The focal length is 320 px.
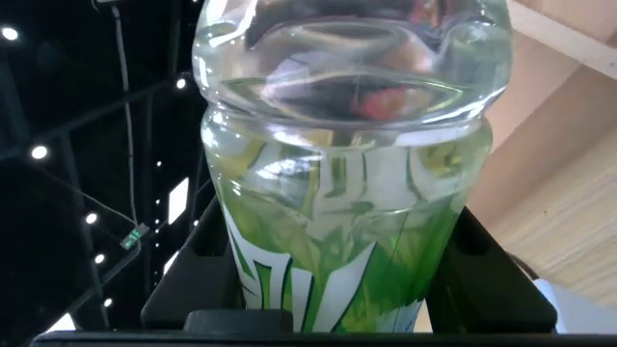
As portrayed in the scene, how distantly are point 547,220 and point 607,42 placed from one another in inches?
8.12

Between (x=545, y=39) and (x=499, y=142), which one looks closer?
(x=545, y=39)

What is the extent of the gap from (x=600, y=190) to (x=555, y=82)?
7.04 inches

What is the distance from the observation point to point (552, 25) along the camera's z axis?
0.336 metres

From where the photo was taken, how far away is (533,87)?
15.30 inches

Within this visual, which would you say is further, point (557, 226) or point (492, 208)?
point (492, 208)

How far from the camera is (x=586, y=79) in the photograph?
33.8cm

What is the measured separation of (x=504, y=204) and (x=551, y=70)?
169mm

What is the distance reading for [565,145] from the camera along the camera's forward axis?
325 mm

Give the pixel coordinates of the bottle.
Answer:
(348, 193)

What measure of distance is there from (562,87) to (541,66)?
0.035 meters

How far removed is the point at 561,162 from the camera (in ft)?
1.042

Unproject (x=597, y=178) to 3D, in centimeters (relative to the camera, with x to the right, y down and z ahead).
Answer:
(24.9, 0.3, 26.8)

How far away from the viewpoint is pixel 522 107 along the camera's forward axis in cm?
40.8

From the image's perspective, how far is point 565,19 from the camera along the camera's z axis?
1.093 ft

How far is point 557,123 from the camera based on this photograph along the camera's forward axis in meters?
0.352

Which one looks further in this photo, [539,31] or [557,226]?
[539,31]

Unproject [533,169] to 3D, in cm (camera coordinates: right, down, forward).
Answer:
(25.8, -0.6, 35.5)
